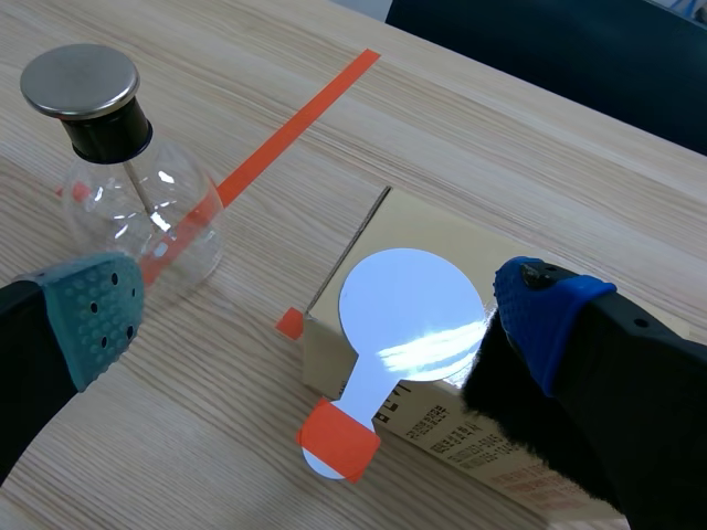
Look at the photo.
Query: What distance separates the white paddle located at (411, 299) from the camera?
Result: 8.2 in.
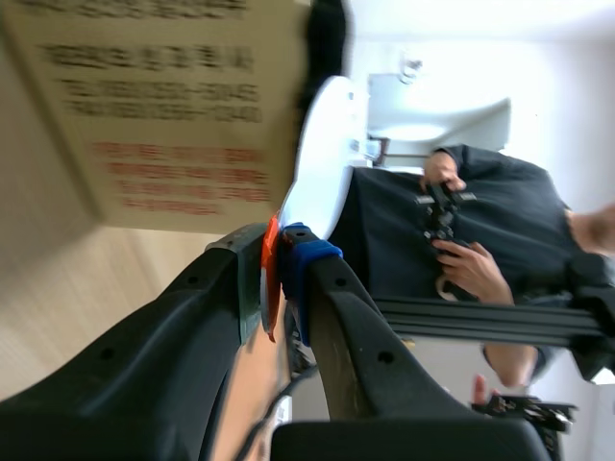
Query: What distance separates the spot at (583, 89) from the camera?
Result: 90.5 in.
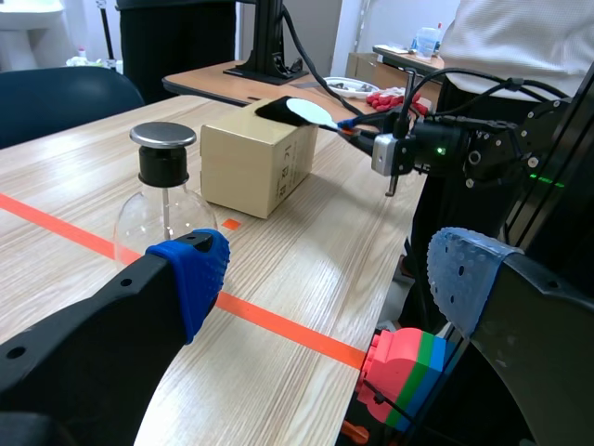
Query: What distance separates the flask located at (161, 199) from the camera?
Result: 11.8 in.
